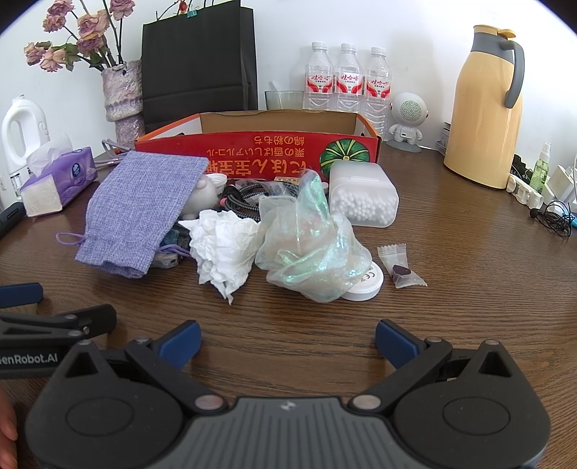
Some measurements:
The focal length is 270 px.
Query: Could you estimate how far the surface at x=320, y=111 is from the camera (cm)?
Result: 47.4 centimetres, roughly.
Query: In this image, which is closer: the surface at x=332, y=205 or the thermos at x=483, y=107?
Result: Pretty sure it's the surface at x=332, y=205.
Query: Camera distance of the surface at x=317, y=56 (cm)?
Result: I'd say 48.0 centimetres.
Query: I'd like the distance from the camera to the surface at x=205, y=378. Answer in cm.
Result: Around 12.5 centimetres.
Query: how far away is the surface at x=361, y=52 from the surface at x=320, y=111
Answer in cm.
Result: 19.5 centimetres
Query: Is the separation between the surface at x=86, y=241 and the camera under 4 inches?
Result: no
